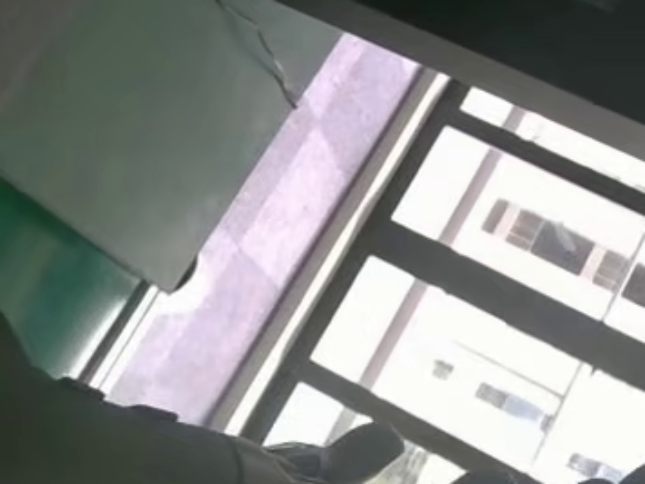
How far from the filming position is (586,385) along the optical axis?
2.563m

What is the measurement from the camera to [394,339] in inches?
113.64

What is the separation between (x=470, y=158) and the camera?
3.070m

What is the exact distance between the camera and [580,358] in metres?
2.600

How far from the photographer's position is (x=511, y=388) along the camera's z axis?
2.657m

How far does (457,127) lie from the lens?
3.118m

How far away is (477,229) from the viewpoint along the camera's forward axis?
116.07 inches

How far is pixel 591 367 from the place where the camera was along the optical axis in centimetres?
257.4

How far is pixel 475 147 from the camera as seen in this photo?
10.102ft

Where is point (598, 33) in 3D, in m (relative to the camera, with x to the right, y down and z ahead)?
(0.140, -0.107, 0.385)
